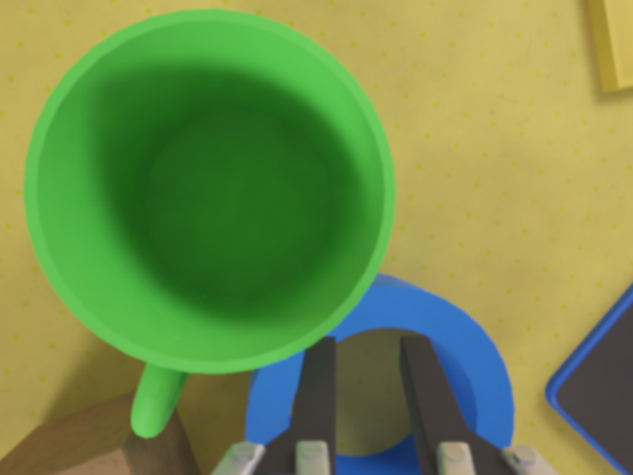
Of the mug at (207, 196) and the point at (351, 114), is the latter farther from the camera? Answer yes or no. no
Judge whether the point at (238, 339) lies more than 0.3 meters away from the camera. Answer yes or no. no
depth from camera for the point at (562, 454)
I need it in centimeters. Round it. 24
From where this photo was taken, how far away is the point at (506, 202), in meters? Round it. 0.23
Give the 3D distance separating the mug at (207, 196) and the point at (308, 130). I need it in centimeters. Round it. 6
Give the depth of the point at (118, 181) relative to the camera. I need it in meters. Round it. 0.17
